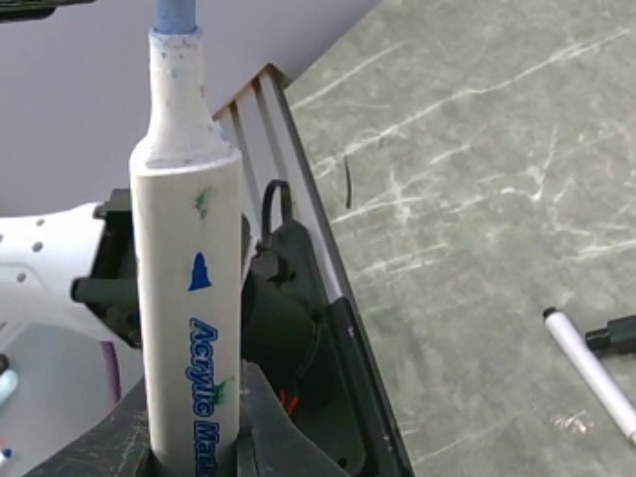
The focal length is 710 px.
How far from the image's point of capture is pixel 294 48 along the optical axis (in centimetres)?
63.4

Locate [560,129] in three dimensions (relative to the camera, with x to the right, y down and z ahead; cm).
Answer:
(12.8, -5.7, 40.4)

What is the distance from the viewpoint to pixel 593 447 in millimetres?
308

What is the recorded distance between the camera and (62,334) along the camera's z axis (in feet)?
2.189

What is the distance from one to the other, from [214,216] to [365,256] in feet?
1.219

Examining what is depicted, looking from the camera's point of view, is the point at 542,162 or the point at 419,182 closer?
the point at 542,162

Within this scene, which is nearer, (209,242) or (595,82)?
(209,242)

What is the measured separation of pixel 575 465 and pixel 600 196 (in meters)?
0.133

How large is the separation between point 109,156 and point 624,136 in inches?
17.69

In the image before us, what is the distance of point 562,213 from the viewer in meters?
0.376

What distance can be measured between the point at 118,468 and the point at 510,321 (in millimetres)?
304

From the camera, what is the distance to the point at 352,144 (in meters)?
0.518

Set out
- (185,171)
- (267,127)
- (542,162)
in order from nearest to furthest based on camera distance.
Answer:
(185,171) < (542,162) < (267,127)

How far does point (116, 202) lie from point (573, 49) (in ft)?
0.881

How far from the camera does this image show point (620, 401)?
0.304 metres

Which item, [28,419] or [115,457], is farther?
[28,419]

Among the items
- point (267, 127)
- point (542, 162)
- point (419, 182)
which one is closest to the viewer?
point (542, 162)

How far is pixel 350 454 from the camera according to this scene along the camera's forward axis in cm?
37.2

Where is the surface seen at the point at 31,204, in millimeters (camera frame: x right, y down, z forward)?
(-277, -34, 664)

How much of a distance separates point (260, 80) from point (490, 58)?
9.44 inches

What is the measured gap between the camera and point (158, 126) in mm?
79

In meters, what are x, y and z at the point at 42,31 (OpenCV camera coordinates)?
(-0.224, -0.168, 0.567)

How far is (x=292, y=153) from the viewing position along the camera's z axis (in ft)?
1.834
